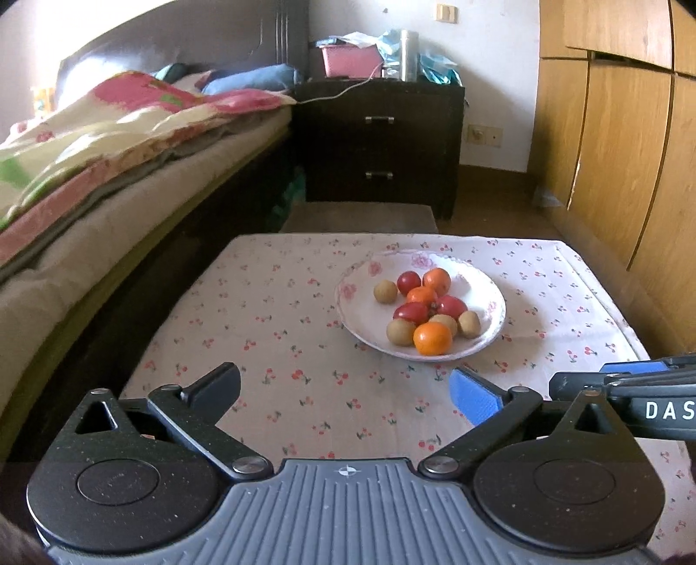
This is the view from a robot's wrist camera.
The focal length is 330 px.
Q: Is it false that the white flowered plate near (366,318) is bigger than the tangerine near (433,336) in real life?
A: no
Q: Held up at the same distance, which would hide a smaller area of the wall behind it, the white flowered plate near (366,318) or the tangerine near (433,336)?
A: the tangerine
